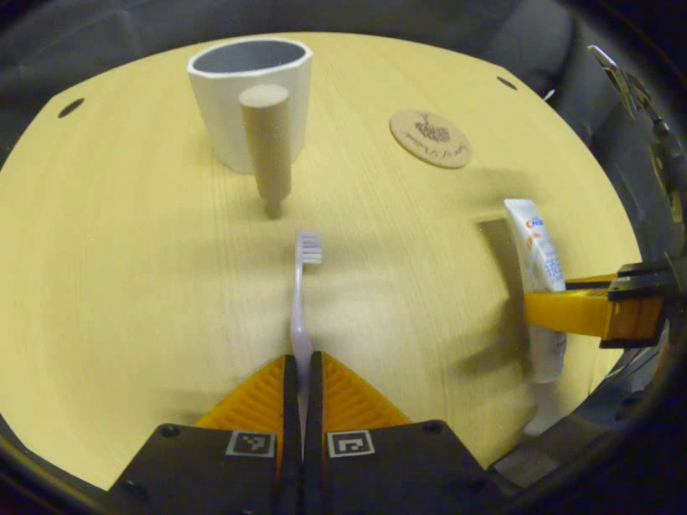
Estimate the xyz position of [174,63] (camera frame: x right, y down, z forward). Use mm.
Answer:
(-228, -325, 230)

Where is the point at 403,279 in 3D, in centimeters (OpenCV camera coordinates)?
(4.0, 1.6, 17.4)

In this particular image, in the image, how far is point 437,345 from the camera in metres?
0.163

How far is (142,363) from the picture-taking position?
0.390 ft

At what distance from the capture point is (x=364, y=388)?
0.109 meters

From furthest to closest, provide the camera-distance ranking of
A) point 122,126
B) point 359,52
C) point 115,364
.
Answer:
point 359,52
point 122,126
point 115,364

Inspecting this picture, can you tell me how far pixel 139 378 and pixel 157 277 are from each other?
0.079m

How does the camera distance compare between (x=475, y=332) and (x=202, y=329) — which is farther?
(x=475, y=332)

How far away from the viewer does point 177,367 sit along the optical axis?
0.125m

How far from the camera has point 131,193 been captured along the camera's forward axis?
158 millimetres

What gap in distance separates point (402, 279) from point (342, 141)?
0.457 feet

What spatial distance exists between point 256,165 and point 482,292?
180 millimetres

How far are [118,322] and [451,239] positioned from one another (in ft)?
0.804

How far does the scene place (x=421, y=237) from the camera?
0.618 feet

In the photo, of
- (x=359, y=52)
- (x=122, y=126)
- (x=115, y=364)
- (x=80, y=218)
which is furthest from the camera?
(x=359, y=52)

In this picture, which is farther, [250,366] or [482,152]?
[482,152]

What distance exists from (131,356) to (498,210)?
315 mm

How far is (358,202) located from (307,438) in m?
0.166

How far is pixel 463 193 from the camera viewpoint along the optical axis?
214 mm

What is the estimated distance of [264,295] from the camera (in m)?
0.153

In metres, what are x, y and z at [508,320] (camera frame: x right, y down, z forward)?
(0.134, 0.057, 0.179)

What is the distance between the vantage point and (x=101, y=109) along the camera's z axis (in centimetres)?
18.4

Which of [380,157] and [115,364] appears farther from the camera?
[380,157]
